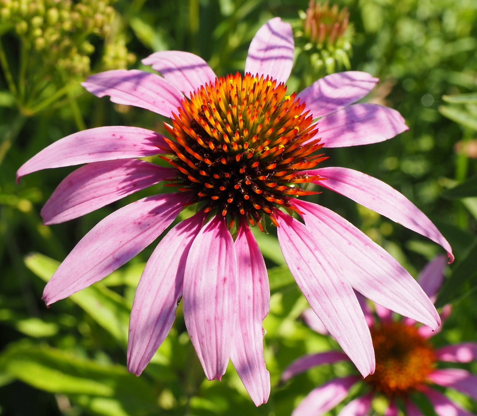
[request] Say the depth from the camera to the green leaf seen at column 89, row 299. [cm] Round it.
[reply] 19 centimetres
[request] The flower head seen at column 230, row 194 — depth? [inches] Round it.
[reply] 6 inches
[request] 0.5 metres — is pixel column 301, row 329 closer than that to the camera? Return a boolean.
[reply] true
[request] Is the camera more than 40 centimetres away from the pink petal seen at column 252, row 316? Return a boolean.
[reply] false
